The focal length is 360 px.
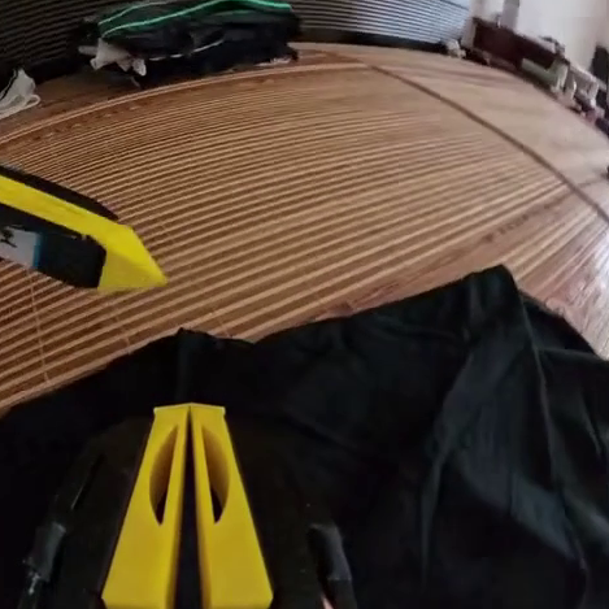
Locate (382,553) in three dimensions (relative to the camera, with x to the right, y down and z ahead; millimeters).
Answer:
(51, 127, 170)

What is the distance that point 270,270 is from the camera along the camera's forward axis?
11.32 inches

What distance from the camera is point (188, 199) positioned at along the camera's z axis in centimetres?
33.9

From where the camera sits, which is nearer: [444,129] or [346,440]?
[346,440]

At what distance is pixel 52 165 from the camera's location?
36.7 cm

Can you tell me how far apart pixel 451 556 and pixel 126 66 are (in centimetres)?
80.0

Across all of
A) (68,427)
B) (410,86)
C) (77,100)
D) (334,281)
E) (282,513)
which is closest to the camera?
(282,513)

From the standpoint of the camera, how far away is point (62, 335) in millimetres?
216

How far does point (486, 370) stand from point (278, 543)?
24.6 cm

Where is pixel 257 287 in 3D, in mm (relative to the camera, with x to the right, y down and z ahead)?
(-34, -13, 274)

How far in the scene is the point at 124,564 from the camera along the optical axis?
0.050m

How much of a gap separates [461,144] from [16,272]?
0.616 m

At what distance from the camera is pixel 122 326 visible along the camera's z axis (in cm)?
23.1

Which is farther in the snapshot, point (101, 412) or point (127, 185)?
point (127, 185)

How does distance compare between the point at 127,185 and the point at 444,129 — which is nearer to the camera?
the point at 127,185

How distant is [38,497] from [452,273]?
1.169ft

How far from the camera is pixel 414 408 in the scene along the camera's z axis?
0.230 m

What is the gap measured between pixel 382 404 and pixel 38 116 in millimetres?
688

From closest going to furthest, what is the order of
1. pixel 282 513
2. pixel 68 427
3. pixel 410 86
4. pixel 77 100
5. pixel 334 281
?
1. pixel 282 513
2. pixel 68 427
3. pixel 334 281
4. pixel 77 100
5. pixel 410 86

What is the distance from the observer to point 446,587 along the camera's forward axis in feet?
0.540

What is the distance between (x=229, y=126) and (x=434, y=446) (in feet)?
1.444

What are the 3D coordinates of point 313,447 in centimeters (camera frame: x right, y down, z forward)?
(0.8, 7.9, 19.9)

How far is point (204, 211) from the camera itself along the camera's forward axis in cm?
32.9
